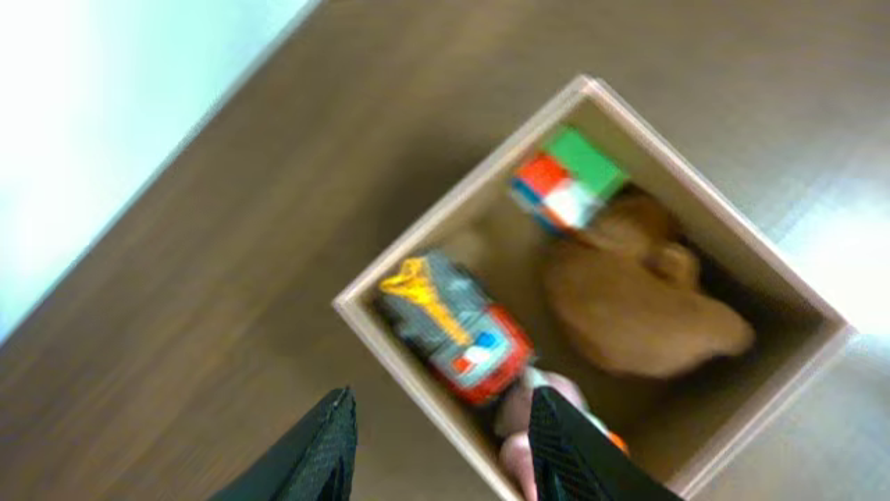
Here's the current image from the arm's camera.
The brown plush toy measures 8.5 centimetres across.
